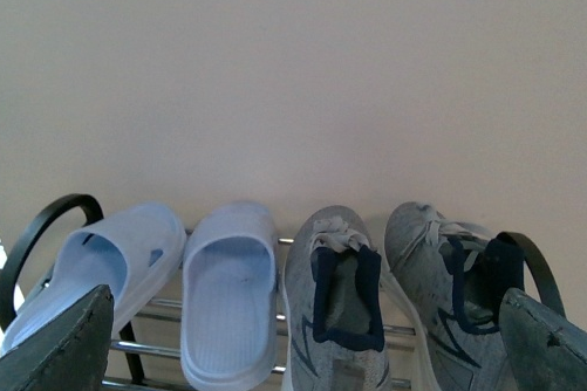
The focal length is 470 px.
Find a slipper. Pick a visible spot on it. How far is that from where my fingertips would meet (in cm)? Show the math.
Where the fingertips would meet: pixel (305, 301), depth ≈ 10.0 cm
Slipper: pixel (227, 337), depth ≈ 37.3 cm
Ahead = object depth − fingertip depth = 37.3 − 10.0 = 27.3 cm
Right of the fingertips ≈ -4.0 cm
Down from the fingertips ≈ 9.0 cm
Distance = √(ahead² + right² + down²) = √(27.3² + (-4.0)² + 9.0²) = 29.0 cm
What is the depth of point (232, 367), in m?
0.344
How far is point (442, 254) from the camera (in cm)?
32.4
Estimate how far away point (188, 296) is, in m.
0.406
